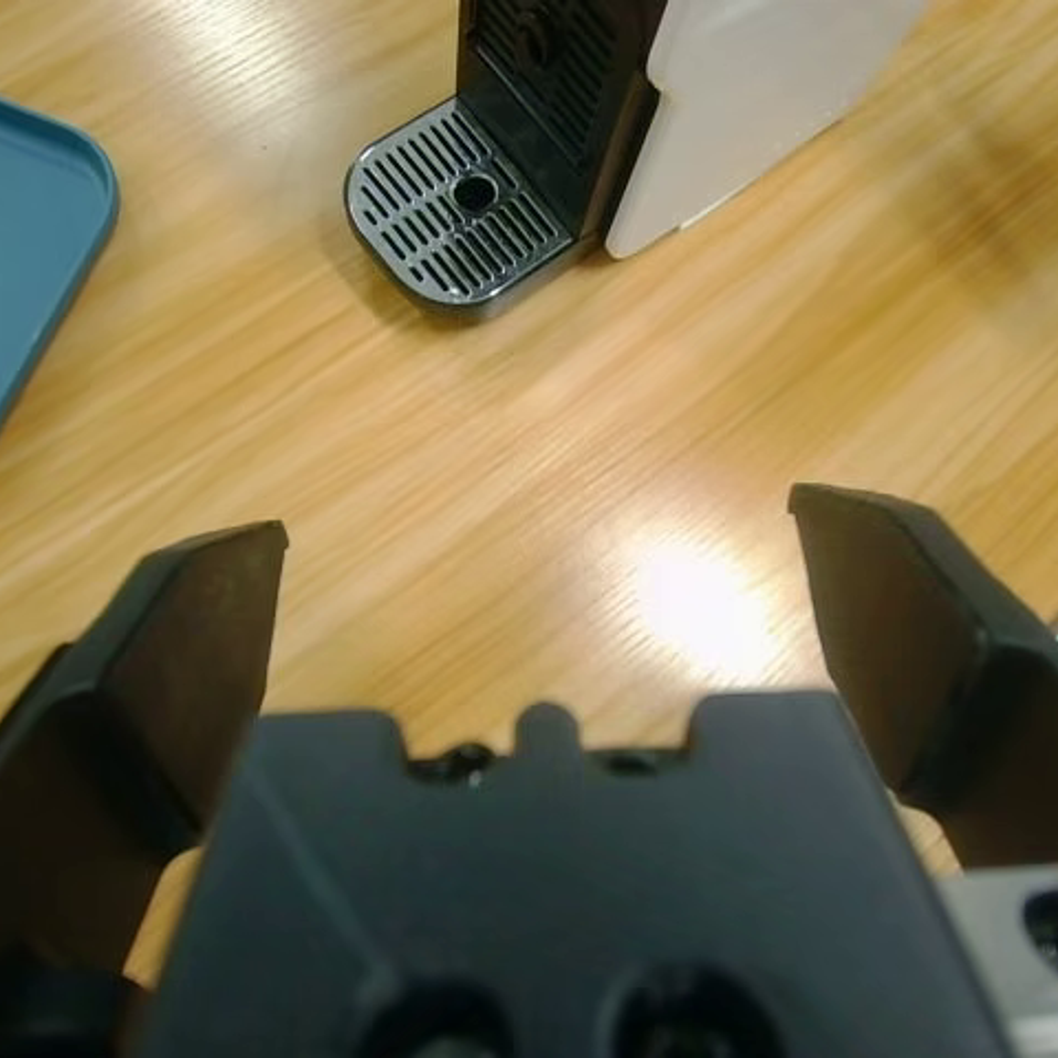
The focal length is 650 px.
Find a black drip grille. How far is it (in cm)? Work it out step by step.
Pixel: (457, 254)
Endpoints: (386, 136), (506, 286)
Size in the image = √((506 − 386)² + (286 − 136)²) = 192 px
Actual size ≈ 8.1 cm
Distance from the camera = focal length × actual size / size in the image = 650 × 8.1 / 192 = 27.4 cm
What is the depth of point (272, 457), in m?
0.274
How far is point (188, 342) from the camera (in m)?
0.275
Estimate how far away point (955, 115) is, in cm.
35.8
